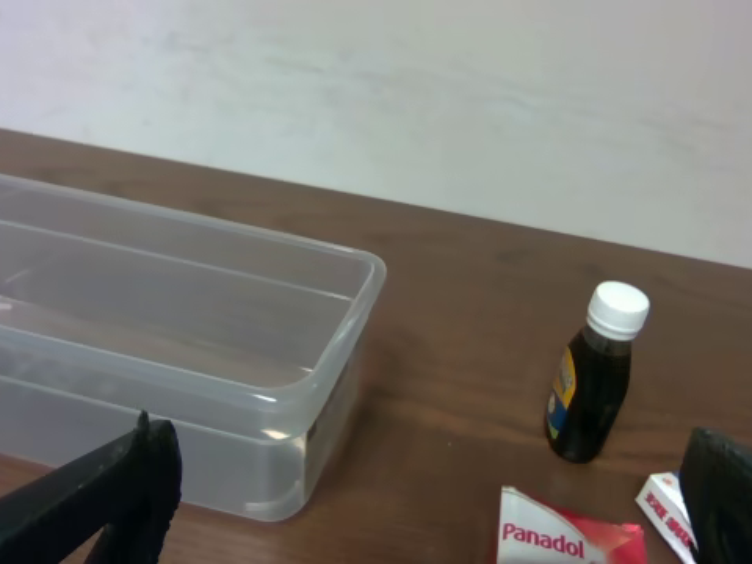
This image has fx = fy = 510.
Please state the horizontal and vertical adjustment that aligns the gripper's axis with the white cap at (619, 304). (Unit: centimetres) right 10.0, then down 5.3
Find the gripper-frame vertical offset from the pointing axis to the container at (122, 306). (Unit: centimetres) down 9.1
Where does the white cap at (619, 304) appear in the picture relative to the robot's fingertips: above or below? above
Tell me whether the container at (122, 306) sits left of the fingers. yes
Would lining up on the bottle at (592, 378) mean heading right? yes
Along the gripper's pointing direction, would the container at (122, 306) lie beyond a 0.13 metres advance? yes
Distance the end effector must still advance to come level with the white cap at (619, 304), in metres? 0.170
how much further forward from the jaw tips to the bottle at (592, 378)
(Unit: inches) 6.6
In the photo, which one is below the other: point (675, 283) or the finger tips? the finger tips
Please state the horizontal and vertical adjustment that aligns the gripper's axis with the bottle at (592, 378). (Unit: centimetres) right 9.1, then down 9.9
